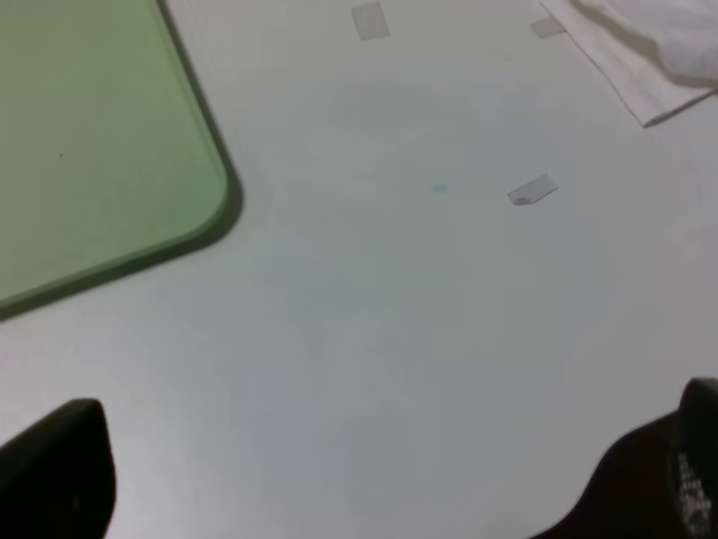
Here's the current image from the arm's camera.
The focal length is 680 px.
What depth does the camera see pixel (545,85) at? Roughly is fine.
around 43 cm
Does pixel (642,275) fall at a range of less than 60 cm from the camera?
yep
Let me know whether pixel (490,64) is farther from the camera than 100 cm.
nope
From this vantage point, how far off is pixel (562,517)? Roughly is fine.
around 33 cm
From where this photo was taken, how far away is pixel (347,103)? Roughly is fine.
around 43 cm
